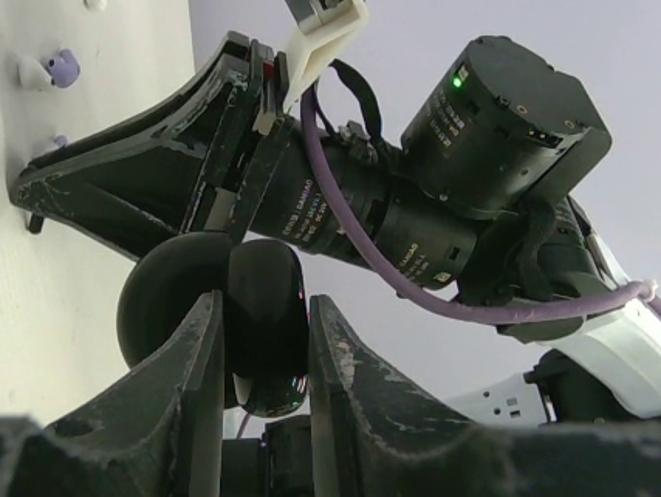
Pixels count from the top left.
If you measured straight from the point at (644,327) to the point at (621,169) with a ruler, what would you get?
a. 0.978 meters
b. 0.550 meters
b
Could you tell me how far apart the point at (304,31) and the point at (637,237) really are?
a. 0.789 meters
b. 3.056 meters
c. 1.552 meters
a
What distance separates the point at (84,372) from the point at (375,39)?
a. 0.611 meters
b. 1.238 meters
a
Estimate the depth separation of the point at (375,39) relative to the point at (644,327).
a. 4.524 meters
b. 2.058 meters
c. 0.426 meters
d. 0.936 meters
c
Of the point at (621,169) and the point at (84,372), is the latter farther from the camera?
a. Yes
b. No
b
